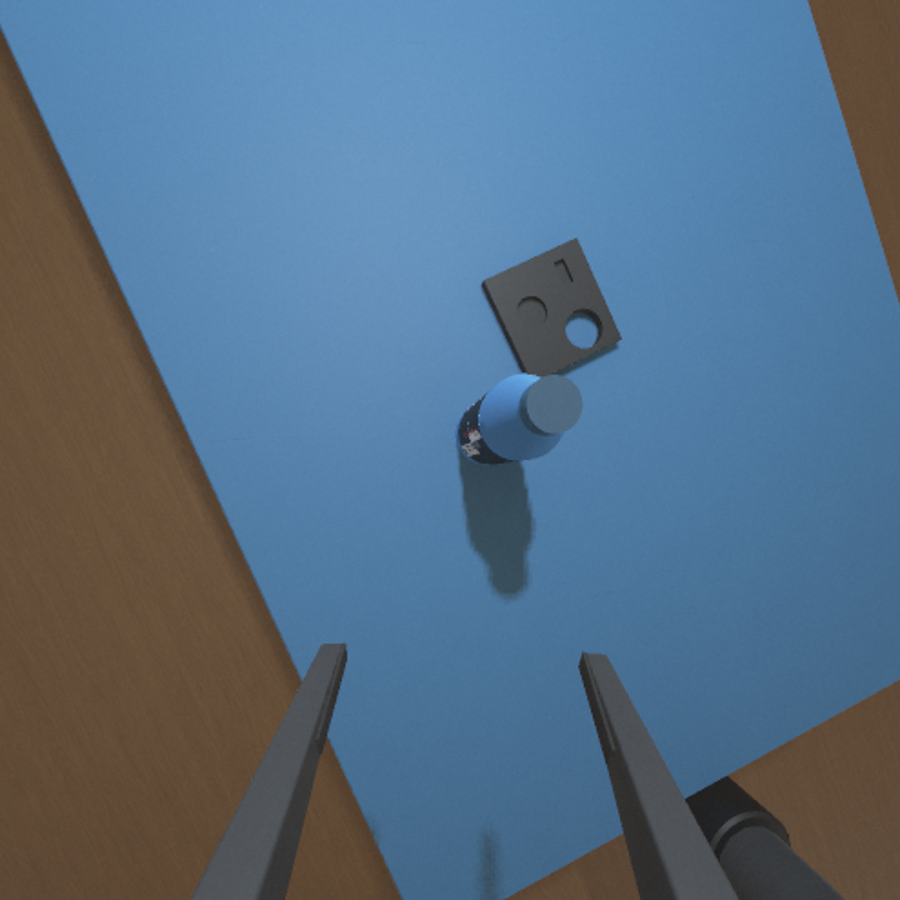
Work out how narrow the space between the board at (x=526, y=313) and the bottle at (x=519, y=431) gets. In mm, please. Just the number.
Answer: 30
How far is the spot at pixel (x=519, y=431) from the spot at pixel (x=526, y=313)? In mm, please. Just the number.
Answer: 175
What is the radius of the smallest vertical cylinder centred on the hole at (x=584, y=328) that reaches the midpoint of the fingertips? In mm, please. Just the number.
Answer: 233
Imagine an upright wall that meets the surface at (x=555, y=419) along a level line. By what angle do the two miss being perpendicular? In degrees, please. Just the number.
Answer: 0
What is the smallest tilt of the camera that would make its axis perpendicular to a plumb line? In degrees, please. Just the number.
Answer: 81
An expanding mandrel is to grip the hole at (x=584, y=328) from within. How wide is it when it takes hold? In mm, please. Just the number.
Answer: 34
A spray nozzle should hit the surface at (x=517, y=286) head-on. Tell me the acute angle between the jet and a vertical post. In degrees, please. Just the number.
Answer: 0
